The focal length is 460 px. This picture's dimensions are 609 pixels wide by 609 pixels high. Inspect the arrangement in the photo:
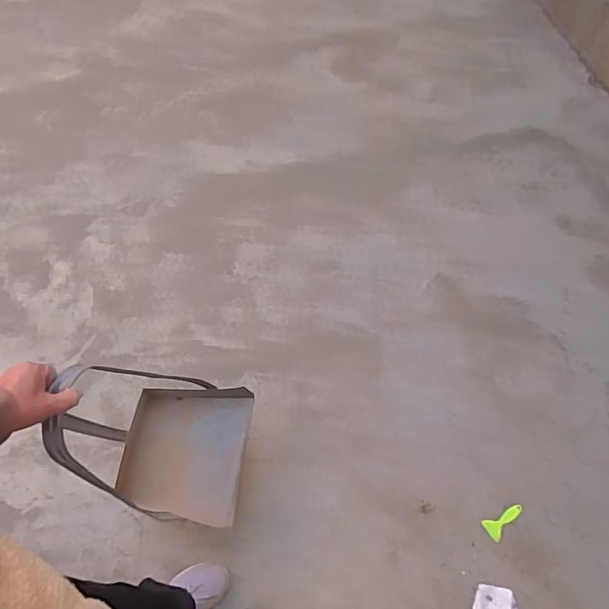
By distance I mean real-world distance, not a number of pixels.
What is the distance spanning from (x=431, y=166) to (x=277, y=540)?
1.305 meters

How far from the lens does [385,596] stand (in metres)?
1.065

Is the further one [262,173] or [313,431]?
[262,173]

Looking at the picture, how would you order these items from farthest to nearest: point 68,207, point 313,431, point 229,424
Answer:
point 68,207 > point 313,431 > point 229,424

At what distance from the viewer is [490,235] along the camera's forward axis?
150.4 cm

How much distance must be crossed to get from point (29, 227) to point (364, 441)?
4.461 feet

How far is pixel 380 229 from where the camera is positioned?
5.022 feet

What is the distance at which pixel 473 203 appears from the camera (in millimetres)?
1571

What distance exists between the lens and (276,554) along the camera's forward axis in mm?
1114

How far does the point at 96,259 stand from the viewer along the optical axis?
5.000ft

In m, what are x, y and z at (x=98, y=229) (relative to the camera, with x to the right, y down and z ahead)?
(-0.722, -0.262, 1.604)

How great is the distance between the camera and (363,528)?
44.80 inches

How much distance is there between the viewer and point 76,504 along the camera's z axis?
1.173 metres

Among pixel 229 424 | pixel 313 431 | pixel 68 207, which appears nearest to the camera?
pixel 229 424

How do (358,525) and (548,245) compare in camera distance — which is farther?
(548,245)

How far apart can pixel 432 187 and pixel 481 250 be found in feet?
0.950

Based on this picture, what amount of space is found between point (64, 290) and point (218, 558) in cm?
93.4

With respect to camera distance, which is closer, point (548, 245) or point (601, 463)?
point (601, 463)

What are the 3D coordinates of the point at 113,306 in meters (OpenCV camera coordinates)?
(-0.604, 0.005, 1.450)

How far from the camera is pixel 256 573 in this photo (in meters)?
1.094

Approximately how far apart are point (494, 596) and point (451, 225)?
105.4 cm

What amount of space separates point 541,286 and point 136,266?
4.244ft

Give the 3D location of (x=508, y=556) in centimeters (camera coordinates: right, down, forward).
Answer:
(48.9, 60.4, 109.8)
